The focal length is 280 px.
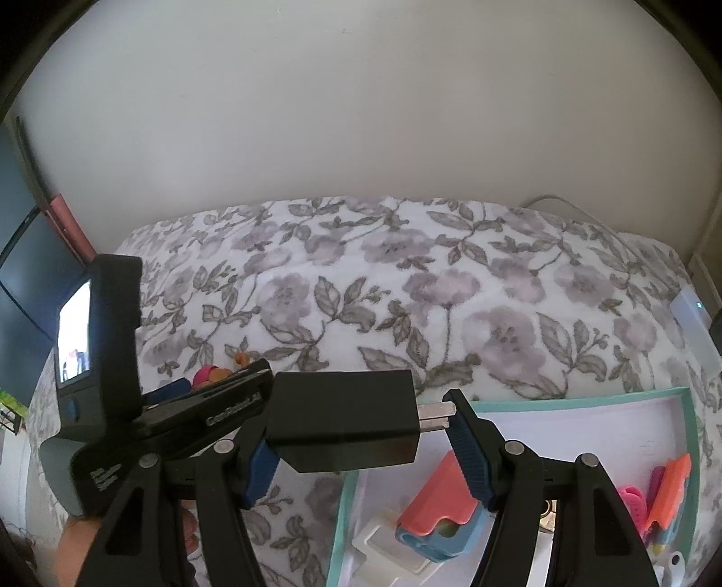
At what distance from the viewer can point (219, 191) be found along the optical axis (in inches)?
17.96

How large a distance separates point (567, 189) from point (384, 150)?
0.873 ft

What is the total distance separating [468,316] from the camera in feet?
0.733

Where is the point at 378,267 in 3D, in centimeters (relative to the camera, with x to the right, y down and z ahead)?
(1.3, -5.1, 27.6)

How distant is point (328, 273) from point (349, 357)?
0.339 ft

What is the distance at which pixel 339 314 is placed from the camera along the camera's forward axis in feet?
0.816

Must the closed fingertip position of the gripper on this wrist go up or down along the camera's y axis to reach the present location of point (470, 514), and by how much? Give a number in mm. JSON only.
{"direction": "down", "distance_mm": 62}

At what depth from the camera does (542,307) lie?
21.4cm

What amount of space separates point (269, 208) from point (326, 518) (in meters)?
0.418

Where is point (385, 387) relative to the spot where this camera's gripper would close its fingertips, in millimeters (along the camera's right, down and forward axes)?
(6, -13, -37)

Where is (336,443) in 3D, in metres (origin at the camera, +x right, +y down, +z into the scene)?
(-0.009, 0.040, 0.083)

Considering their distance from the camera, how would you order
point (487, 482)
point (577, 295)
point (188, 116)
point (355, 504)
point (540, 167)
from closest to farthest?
point (487, 482), point (355, 504), point (577, 295), point (540, 167), point (188, 116)

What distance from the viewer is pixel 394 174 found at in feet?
1.170

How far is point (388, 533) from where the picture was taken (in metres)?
0.118

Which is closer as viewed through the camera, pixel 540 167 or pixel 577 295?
pixel 577 295

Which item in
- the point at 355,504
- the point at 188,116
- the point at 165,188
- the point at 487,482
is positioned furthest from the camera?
the point at 165,188

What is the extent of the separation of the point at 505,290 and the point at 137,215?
3.019 ft

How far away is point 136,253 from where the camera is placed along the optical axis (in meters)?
0.467

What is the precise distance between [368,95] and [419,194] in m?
0.162

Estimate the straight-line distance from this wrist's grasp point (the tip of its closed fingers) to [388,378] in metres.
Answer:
0.038

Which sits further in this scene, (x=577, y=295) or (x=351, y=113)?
(x=351, y=113)

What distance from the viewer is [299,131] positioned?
1.104 ft

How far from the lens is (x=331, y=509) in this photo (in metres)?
0.154

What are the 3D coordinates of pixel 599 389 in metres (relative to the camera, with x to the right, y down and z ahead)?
(0.189, 0.058, 0.160)

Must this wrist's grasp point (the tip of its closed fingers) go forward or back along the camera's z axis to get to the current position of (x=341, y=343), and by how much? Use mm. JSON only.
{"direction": "forward", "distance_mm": 102}

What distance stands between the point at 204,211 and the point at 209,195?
0.050 metres

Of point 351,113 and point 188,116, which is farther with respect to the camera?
point 188,116
